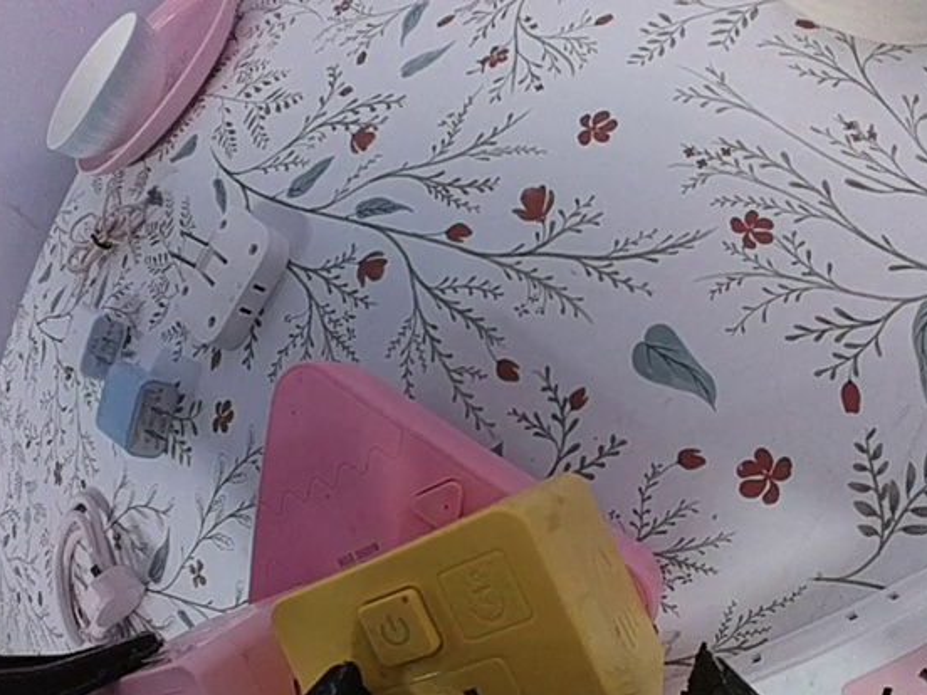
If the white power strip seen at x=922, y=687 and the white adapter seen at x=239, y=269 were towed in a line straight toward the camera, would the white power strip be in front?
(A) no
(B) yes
B
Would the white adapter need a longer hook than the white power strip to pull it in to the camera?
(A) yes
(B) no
A
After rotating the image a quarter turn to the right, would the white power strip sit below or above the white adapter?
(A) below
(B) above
A
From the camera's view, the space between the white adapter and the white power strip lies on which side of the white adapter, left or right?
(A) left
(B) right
B
